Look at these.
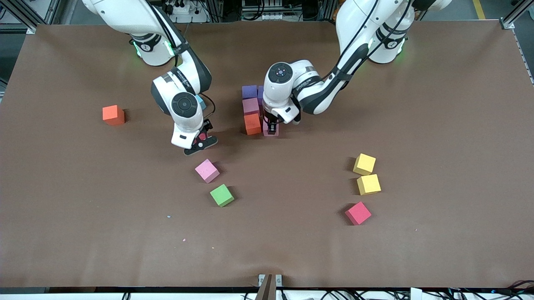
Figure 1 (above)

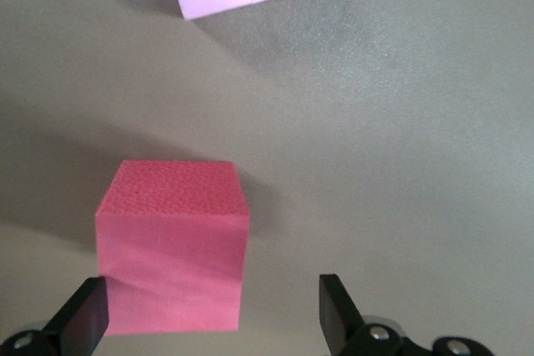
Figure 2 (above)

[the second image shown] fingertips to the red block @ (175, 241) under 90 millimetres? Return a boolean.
True
